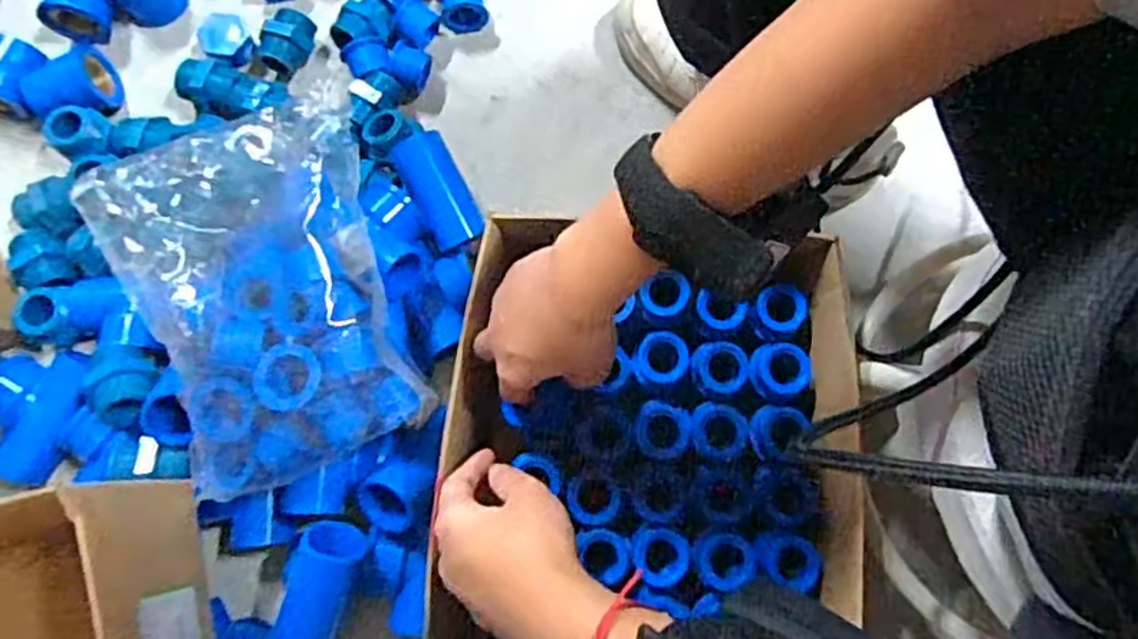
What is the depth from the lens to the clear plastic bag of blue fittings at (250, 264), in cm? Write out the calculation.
Edge pixels: (192, 133), (328, 464)
Actual size parallel to the image plane ≈ 21.9 cm
Size in pixels = √((328 - 192)² + (464 - 133)²) = 358 px
Focal length ≈ 800 px
Depth = focal length · actual size / size in pixels = 800 · 21.9 / 358 = 48.9 cm
